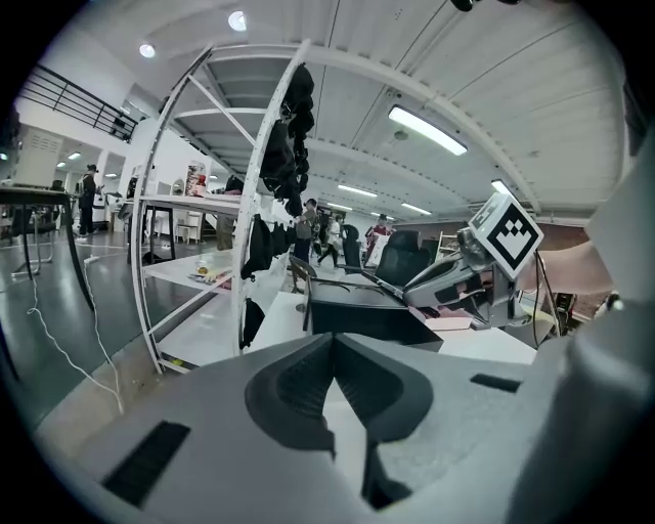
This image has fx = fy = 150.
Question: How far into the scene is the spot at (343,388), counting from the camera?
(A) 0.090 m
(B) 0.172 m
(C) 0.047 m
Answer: A

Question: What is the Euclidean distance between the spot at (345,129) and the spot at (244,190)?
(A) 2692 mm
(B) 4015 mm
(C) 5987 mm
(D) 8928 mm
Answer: A

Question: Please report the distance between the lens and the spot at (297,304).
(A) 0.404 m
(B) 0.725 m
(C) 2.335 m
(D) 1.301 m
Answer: A

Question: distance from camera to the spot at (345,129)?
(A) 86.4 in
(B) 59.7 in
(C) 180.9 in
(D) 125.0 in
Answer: A

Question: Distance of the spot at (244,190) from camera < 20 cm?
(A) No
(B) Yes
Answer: A

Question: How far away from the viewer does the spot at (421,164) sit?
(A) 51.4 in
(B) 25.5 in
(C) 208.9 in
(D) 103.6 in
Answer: D

